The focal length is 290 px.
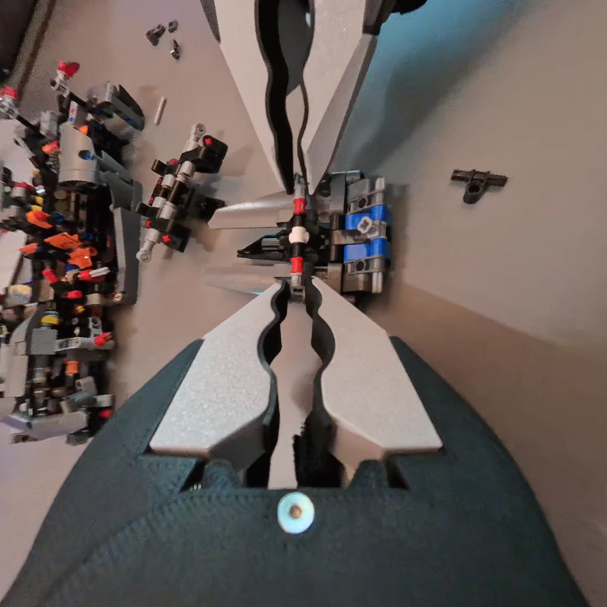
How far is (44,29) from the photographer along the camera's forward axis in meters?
0.355

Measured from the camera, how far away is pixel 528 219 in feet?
0.452

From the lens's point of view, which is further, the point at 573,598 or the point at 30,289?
the point at 30,289

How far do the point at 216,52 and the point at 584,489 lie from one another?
13.73 inches

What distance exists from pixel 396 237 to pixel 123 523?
0.155m

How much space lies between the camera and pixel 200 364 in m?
0.083

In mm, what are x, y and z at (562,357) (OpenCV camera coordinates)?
(109, 23, 124)

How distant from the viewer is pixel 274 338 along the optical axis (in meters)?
0.103

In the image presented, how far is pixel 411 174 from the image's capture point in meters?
0.161

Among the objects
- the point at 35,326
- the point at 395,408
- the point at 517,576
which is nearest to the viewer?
the point at 517,576

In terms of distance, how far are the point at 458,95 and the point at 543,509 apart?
20.0cm

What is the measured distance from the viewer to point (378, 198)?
14.0cm

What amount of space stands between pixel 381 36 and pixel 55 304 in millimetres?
269

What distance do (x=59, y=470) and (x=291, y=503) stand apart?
26.1 cm

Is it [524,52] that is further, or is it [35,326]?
[35,326]

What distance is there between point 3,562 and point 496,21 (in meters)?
0.488

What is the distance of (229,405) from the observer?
71mm

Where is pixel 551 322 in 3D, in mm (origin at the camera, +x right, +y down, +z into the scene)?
(107, 9, 128)

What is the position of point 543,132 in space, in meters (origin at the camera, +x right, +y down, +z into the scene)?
(0.114, -0.081, 0.143)

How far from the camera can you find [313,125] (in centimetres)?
12.6

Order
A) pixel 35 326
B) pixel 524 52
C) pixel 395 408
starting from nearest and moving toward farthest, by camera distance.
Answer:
pixel 395 408, pixel 524 52, pixel 35 326

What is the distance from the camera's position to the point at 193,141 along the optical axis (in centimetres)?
19.6

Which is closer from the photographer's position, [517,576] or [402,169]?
[517,576]
